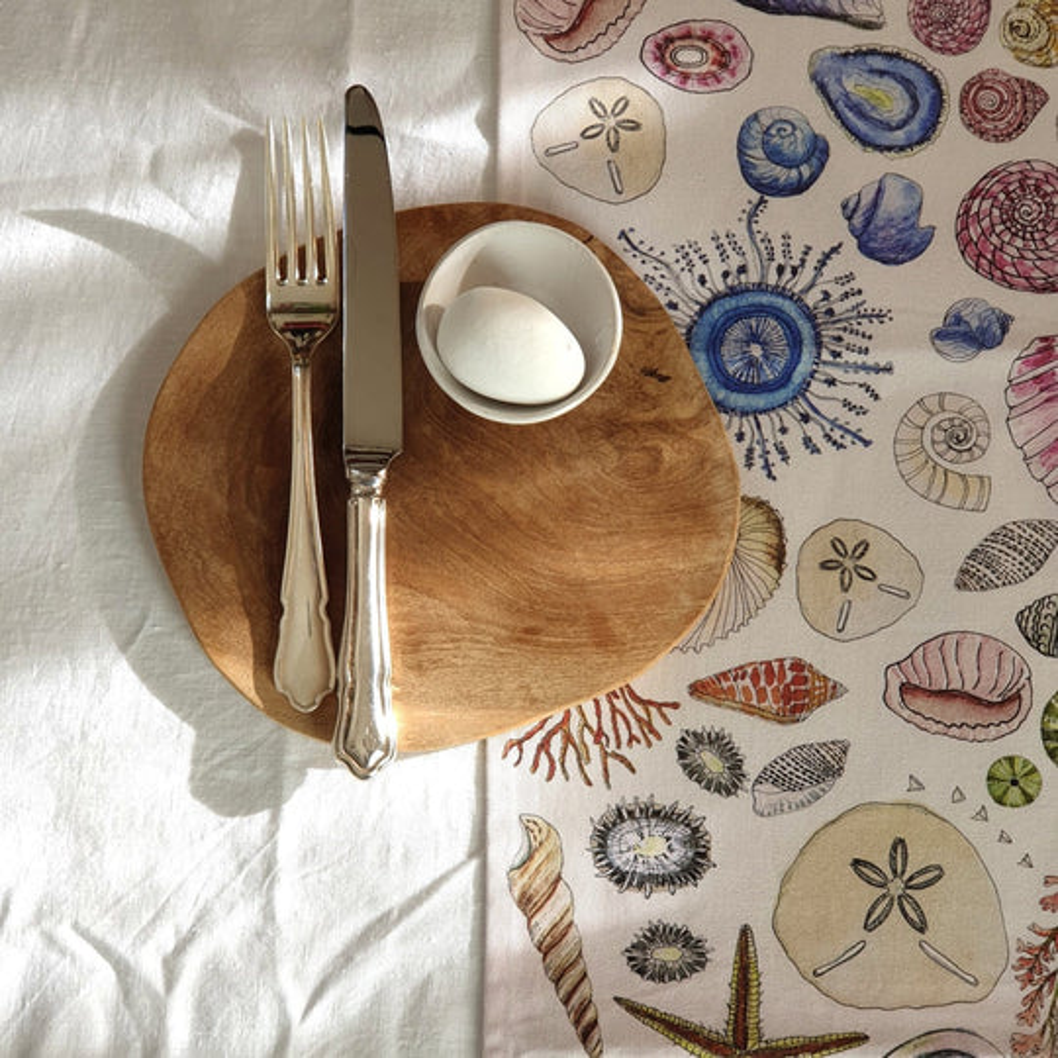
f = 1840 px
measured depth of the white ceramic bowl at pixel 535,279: 68.2 cm
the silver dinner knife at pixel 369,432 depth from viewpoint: 66.4 cm
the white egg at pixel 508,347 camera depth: 64.6 cm
